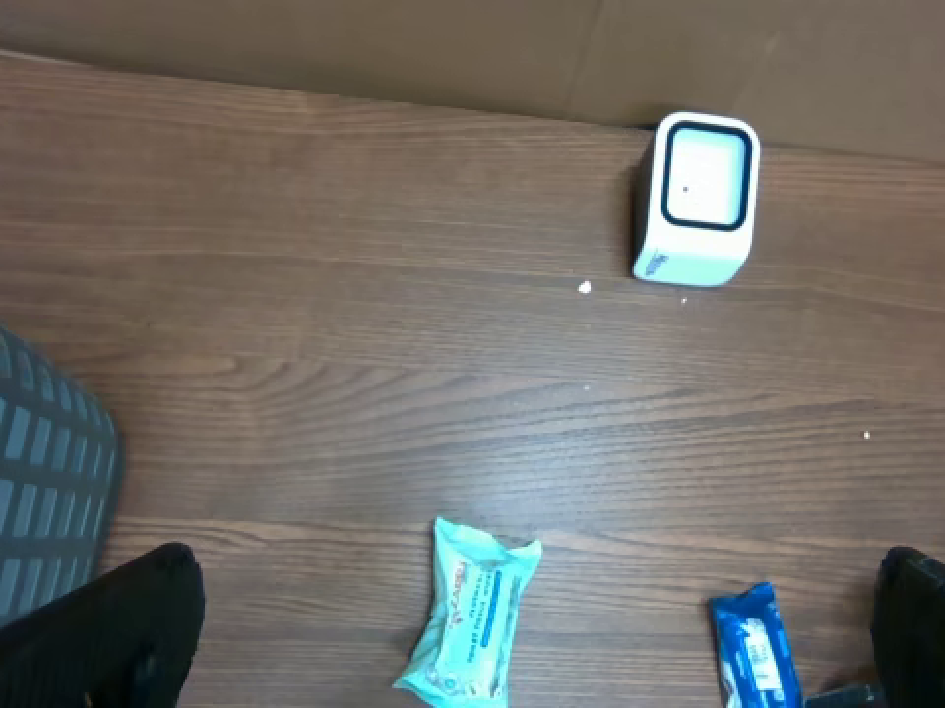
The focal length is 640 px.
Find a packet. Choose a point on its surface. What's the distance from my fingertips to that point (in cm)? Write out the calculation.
Where the fingertips would meet: at (523, 582), depth ≈ 9.5 cm
Packet: at (753, 646), depth ≈ 46.8 cm
Forward = object depth - fingertip depth = 46.8 - 9.5 = 37.3 cm
Right of the fingertips ≈ 16.5 cm
Down from the fingertips ≈ 18.0 cm
Distance = √(forward² + right² + down²) = √(37.3² + 16.5² + 18.0²) = 44.6 cm
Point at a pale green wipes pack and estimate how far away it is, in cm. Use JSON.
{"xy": [455, 675], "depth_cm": 41.8}
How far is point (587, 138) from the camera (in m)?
0.60
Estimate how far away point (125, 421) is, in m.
0.47
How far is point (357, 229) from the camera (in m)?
0.54
